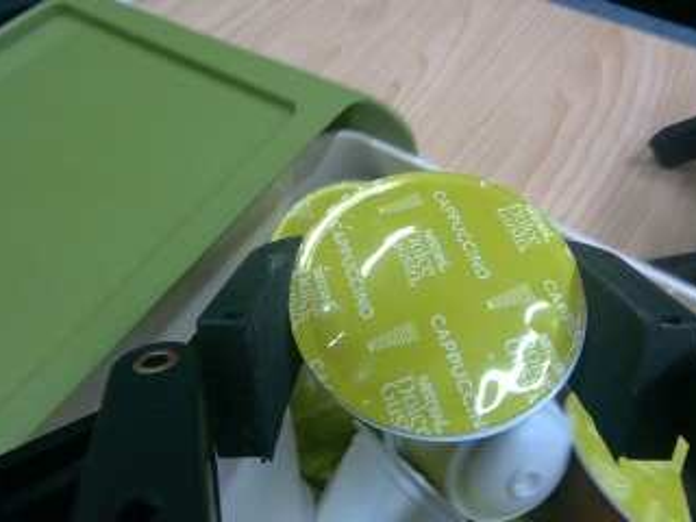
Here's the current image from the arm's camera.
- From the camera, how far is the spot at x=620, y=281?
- Approx. 8.1 cm
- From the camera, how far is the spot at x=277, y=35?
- Approx. 35.7 cm
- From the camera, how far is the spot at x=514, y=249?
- Approx. 9.1 cm
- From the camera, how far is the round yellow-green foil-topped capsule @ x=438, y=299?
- Approx. 8.7 cm
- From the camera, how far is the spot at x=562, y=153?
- Approx. 27.0 cm
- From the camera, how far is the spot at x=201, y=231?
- Approx. 11.0 cm
